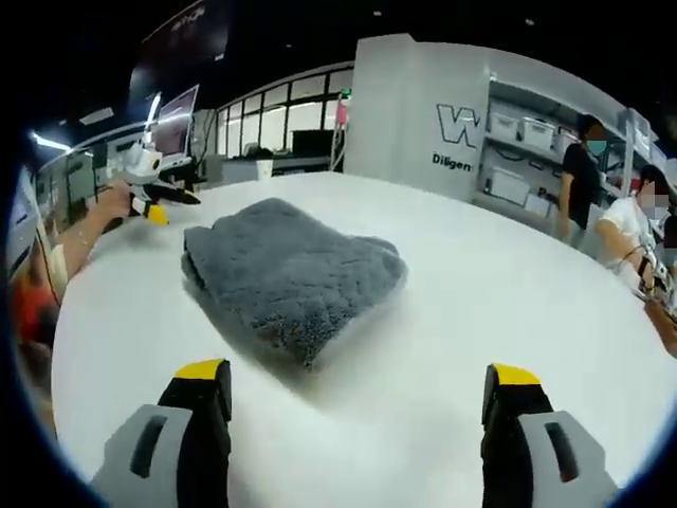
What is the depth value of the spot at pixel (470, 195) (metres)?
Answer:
Maybe 2.220m.
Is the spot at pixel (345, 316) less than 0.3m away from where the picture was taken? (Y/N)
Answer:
Y.
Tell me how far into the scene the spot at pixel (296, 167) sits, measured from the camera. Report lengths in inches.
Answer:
Depth: 94.3in.
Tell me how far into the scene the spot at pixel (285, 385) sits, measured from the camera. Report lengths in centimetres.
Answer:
13.5cm or so.
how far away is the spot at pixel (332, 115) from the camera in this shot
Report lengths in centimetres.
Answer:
Roughly 327.7cm from the viewpoint.
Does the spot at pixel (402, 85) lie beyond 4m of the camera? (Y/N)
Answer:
N.
